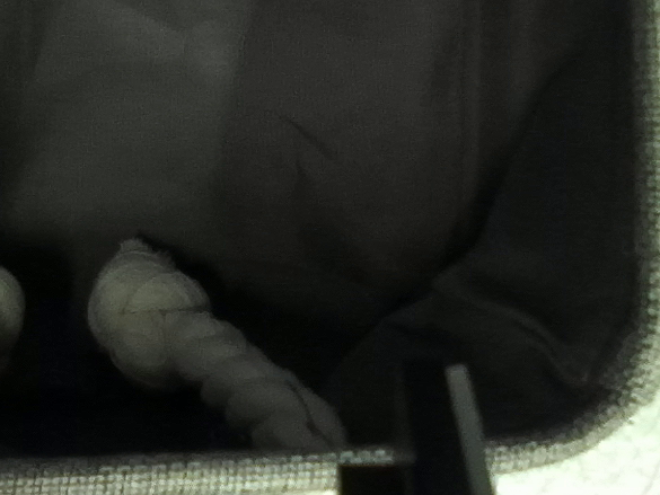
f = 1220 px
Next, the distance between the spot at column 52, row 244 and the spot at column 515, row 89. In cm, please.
12.4 cm
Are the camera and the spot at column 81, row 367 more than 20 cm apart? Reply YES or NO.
YES
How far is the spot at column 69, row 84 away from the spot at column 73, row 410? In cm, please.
8.4 cm
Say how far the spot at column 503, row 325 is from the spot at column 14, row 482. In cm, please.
10.4 cm
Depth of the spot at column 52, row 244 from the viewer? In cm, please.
31.3 cm
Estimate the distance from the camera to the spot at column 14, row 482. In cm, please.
19.8 cm
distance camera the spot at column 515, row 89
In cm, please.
31.7 cm
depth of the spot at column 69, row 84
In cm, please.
31.6 cm
